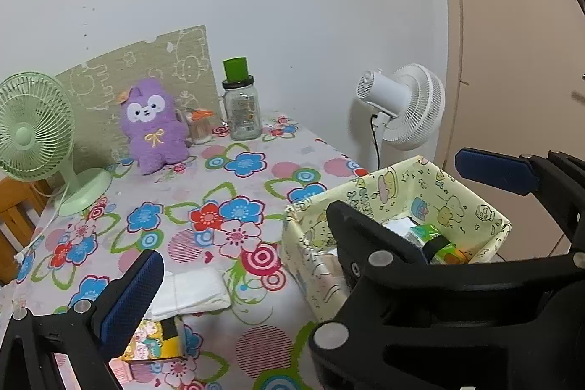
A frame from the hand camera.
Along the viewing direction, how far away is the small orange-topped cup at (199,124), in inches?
About 23.1 in from the camera.
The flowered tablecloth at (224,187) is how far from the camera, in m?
About 0.454 m.
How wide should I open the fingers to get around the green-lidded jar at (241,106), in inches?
It's about 3.1 in across.
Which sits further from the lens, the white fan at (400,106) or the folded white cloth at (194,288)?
I'd go with the white fan.
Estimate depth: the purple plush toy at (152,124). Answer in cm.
It's roughly 51.0 cm from the lens.
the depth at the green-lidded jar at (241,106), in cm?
It's roughly 55.4 cm from the lens.
